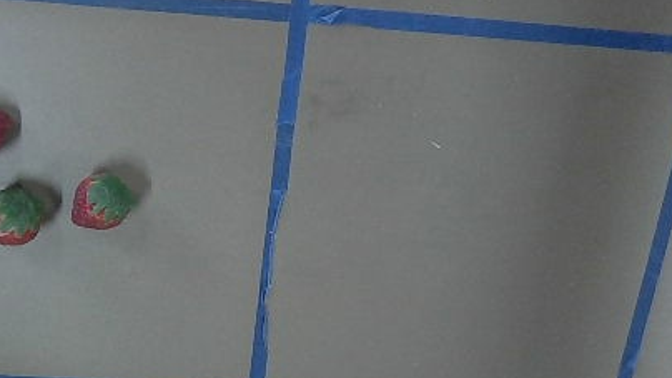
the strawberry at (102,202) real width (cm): 3.3
